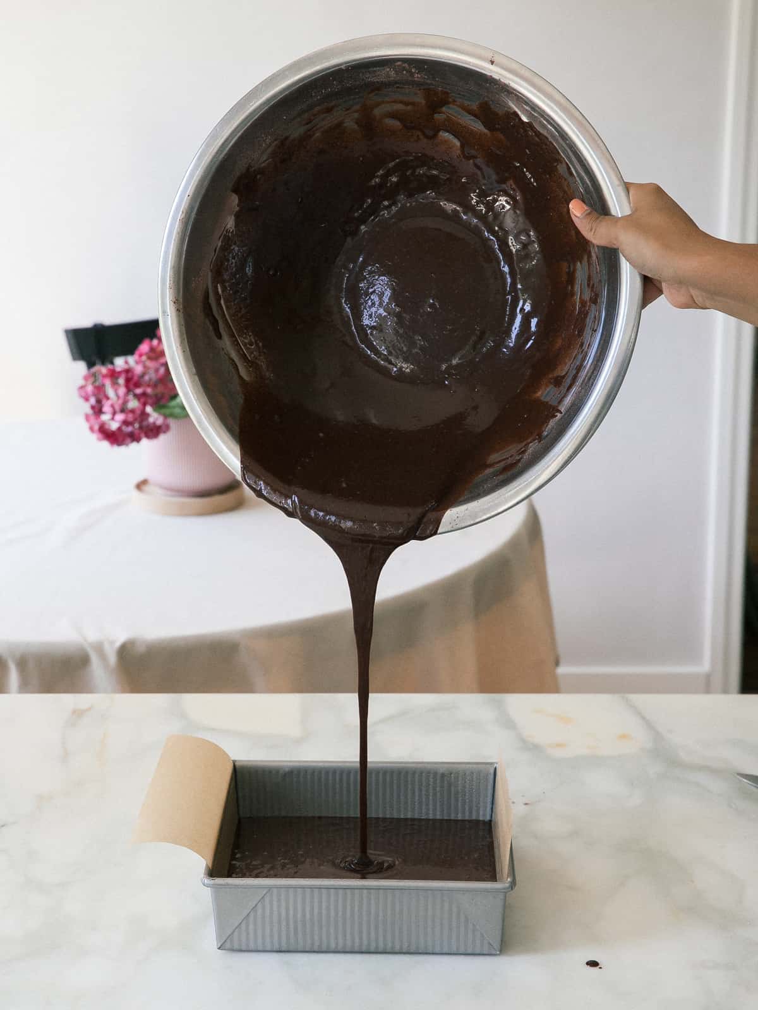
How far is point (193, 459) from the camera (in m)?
1.829
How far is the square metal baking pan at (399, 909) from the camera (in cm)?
67.8
